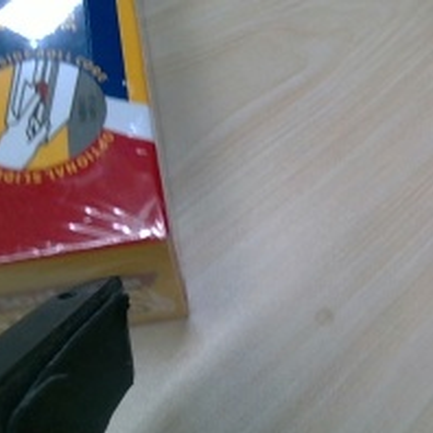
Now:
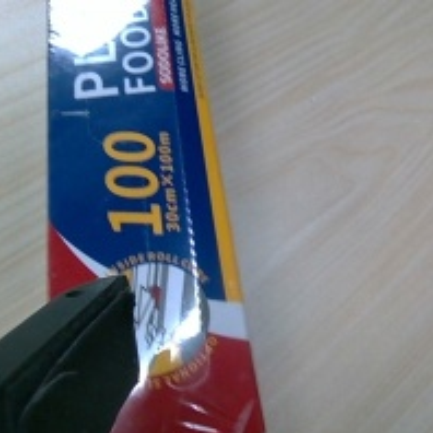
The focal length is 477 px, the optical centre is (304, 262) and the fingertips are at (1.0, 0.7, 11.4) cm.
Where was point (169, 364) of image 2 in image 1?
[54, 156]
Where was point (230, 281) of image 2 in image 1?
[135, 82]
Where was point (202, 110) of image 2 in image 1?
out of view
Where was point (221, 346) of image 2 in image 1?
[119, 144]
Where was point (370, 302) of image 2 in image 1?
[325, 175]
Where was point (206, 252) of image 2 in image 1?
[106, 49]
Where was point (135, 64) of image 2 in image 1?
out of view
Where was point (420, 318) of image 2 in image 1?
[382, 191]
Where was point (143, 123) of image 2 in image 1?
out of view
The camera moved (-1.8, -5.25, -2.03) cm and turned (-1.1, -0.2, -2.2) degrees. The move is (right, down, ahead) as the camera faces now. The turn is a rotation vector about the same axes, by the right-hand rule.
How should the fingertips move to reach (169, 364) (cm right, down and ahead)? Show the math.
Same point in image 1: (54, 156)
Lens distortion: small
Without the rotation = (54, 156) rotated by (1.1, 0.2, 2.2) degrees = (59, 137)
Parallax in y = 137 - 364 = -227 px
Pixels from centre = 137 - 262 = -125 px
Depth = (focal length * move down - pixels from centre * move ahead) / parallax = (477 * (-5.25) - (-125) * (-2.03)) / (-227) = (-2504.25 - 253.75) / (-227) = -2758 / (-227) = 12.1 cm
Right of the camera = (x - centre x) * depth / focal length = (169 - 304) * 12.1 / 477 = -3.4 cm
Down from the camera = (y - centre y) * depth / focal length = (364 - 262) * 12.1 / 477 = 2.6 cm
Offset = (right, down, depth) - fingertips = (-3.4, 2.6, 12.1) - (1.0, 0.7, 11.4) = (-4.4, 1.9, 0.7) cm
Would the fingertips close on that exact spot? no
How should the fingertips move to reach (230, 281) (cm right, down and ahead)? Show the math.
Same point in image 1: (135, 82)
Lens distortion: small
Without the rotation = (135, 82) rotated by (1.1, 0.2, 2.2) degrees = (143, 65)
Parallax in y = 65 - 281 = -216 px
Pixels from centre = 65 - 262 = -197 px
Depth = (focal length * move down - pixels from centre * move ahead) / parallax = (477 * (-5.25) - (-197) * (-2.03)) / (-216) = (-2504.25 - 399.91) / (-216) = -2904.16 / (-216) = 13.4 cm
Right of the camera = (x - centre x) * depth / focal length = (230 - 304) * 13.4 / 477 = -2.1 cm
Down from the camera = (y - centre y) * depth / focal length = (281 - 262) * 13.4 / 477 = 0.5 cm
Offset = (right, down, depth) - fingertips = (-2.1, 0.5, 13.4) - (1.0, 0.7, 11.4) = (-3.1, -0.2, 2.0) cm
Would the fingertips close on that exact spot? no
